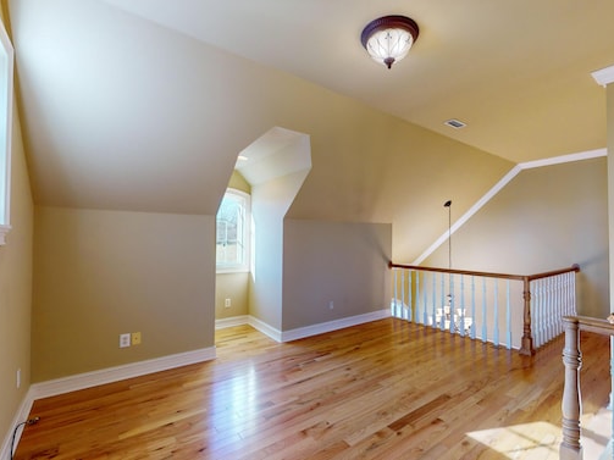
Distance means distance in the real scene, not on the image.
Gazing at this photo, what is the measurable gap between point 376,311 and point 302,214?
6.75ft

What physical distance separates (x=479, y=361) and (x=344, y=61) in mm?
3140

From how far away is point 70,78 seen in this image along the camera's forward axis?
2012mm

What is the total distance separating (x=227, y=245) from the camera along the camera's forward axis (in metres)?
4.59

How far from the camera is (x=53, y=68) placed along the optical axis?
195cm

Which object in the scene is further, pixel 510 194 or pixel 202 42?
pixel 510 194

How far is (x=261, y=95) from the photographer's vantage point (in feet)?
8.36

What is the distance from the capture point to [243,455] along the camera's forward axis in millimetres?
1892

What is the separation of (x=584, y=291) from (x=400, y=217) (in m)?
2.91

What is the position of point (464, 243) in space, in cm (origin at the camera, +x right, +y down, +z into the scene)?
(316, 27, 607)

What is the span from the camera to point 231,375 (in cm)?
295

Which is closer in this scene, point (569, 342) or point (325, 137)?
point (569, 342)

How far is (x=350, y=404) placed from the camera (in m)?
2.42

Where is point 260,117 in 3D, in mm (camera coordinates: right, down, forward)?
(-402, -986, 2712)

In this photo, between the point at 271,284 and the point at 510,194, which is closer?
the point at 271,284

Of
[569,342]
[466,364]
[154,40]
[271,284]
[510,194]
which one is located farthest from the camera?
[510,194]

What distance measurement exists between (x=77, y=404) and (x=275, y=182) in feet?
9.58

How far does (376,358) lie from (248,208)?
8.97ft

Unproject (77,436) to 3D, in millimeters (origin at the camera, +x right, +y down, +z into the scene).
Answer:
(-1532, 1382, 2095)

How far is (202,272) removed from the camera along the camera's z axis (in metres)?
3.34

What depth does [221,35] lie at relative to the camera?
2.02 meters

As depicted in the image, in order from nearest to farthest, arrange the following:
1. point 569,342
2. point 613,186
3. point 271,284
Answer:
point 569,342 < point 613,186 < point 271,284

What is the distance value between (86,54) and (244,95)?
3.39 feet
